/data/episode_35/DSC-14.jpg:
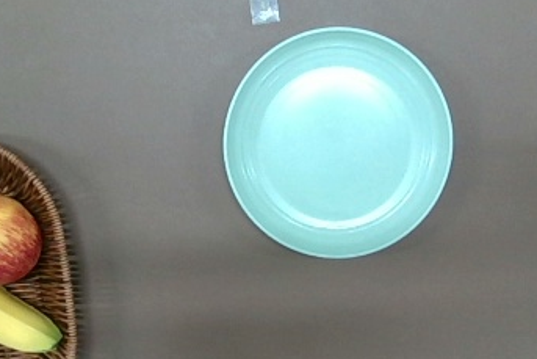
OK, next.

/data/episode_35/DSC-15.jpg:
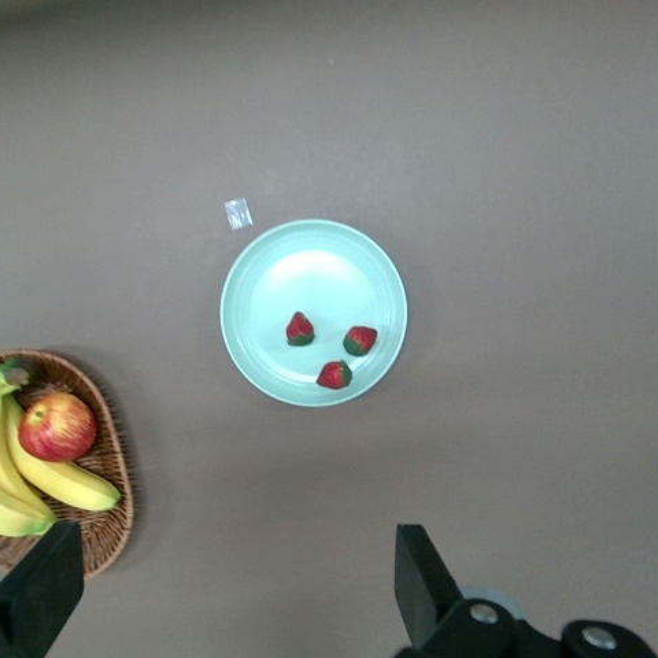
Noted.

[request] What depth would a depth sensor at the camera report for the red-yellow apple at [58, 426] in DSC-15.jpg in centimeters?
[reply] 55.4 cm
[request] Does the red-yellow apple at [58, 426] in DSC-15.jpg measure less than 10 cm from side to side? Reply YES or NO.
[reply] YES
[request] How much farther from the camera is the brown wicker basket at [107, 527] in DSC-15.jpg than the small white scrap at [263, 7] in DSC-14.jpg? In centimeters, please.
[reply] 8.9 cm
